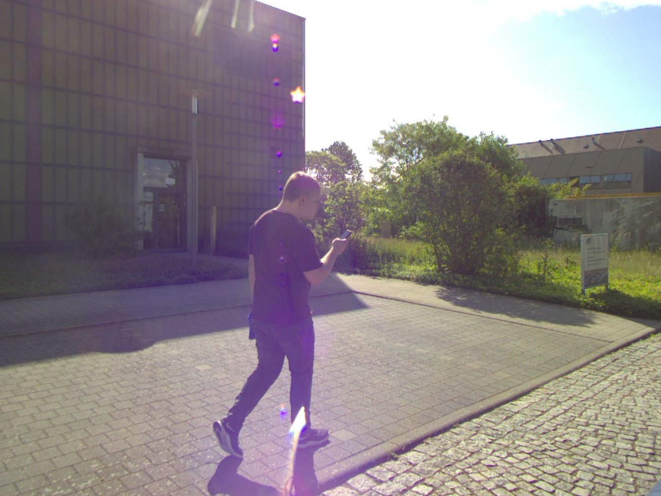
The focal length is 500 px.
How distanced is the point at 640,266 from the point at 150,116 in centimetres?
1610

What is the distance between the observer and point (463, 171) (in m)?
12.2

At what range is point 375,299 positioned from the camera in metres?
9.34

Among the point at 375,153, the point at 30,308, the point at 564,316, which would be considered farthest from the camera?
the point at 375,153

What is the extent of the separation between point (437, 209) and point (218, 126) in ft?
35.0

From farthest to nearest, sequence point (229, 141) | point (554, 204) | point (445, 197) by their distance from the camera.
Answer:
point (554, 204), point (229, 141), point (445, 197)

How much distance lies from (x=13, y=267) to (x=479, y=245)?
35.1ft

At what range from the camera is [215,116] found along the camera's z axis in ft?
63.3

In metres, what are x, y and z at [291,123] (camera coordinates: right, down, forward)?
(-1.75, -5.31, 22.15)

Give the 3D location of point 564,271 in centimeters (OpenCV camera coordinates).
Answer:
(554, 52, 1278)

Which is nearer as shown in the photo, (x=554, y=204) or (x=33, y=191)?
(x=33, y=191)

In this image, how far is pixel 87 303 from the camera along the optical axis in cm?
792

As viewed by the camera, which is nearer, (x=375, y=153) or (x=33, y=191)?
(x=33, y=191)

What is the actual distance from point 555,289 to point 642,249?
40.5ft

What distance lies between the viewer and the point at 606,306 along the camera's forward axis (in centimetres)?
929

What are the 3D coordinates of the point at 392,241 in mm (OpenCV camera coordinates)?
(2151, -232, 18106)

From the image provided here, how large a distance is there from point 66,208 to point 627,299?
14910mm

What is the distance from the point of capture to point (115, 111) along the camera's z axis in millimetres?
16349

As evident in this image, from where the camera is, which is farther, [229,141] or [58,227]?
[229,141]

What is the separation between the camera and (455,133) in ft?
90.0

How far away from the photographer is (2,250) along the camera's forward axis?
46.2 feet

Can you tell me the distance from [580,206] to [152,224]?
61.0 ft

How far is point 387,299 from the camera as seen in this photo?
9324mm
